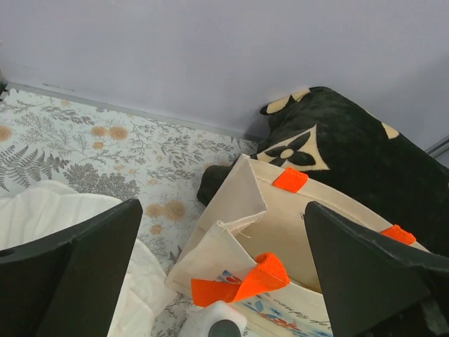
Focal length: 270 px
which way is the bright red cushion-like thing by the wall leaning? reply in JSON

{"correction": "the cushion-like thing by the wall is dark green or black with beige motifs, not bright red", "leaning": "against the wall on the right"}

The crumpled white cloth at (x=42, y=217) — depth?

I'd estimate 16.2 inches.

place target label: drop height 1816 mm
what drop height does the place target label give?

1816 mm

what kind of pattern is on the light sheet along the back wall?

Ferns and flowers

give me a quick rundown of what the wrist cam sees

Two dark gripper fingers come in from the left and right edges over an open, pale box-like container with bright orange pieces on it. A white quilted-looking item sits at the left, and a dark fabric item with a beige flower motif is behind the container. The surface underneath has a botanical print and there's a plain pale wall at the back.

